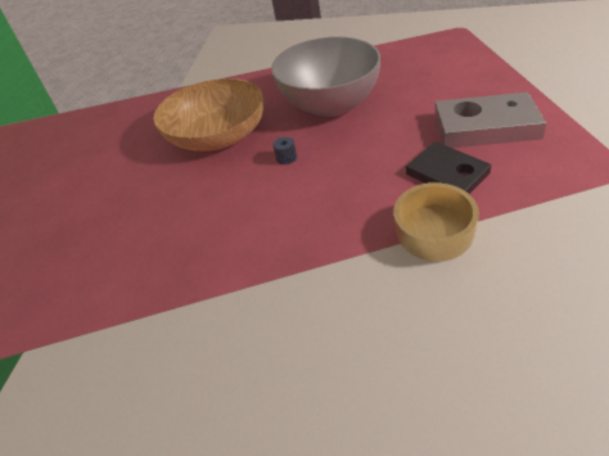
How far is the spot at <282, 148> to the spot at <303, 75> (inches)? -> 5.5
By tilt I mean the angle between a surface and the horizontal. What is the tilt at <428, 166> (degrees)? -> 1
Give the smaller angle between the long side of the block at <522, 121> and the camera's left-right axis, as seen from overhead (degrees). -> 1
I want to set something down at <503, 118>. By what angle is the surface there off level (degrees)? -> 0
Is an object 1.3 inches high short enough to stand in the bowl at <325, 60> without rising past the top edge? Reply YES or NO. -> YES
